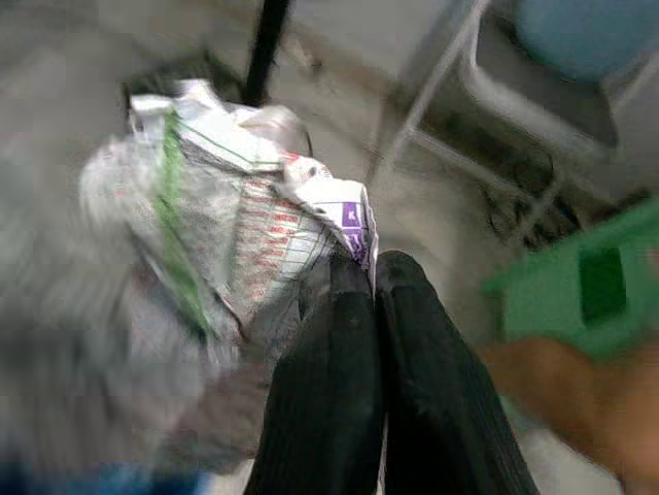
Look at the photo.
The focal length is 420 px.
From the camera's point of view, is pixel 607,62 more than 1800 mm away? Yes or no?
No.
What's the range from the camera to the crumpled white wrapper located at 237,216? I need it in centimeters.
10.2 cm from the camera.
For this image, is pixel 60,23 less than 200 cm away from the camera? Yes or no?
Yes.
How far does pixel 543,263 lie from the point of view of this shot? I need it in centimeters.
The camera is 86.1 cm from pixel 543,263.
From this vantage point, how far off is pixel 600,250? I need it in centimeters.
It's 78.6 cm away.
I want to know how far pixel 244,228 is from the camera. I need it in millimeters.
That's 103 mm.
